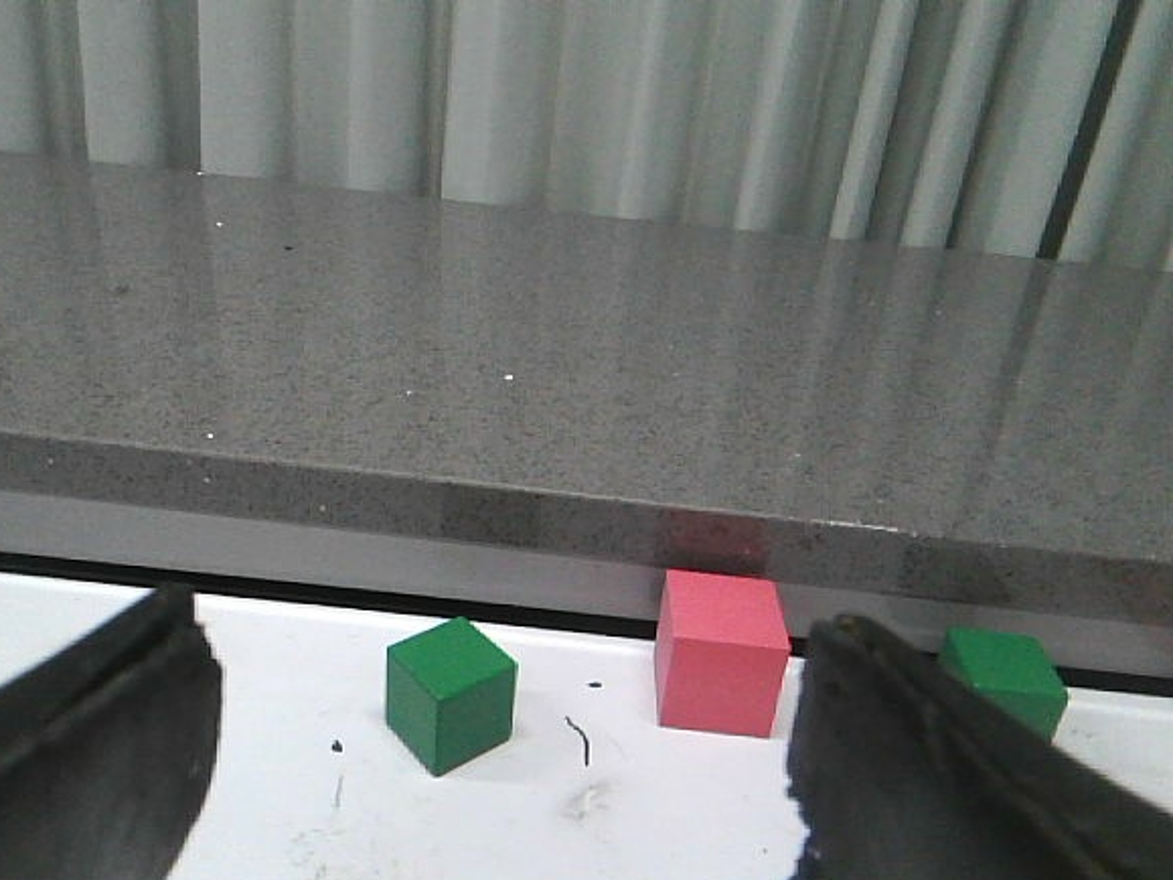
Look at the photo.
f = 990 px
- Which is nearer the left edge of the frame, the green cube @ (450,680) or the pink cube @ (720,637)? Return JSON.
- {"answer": "the green cube"}
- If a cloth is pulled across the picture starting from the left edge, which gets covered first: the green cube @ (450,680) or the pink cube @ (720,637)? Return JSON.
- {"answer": "the green cube"}
